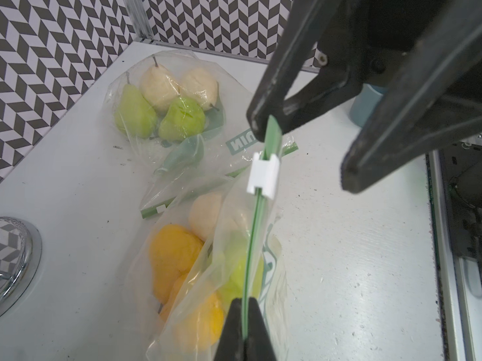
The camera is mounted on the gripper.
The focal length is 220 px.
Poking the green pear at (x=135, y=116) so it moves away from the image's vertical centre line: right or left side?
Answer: right
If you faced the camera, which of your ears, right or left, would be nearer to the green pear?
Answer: right
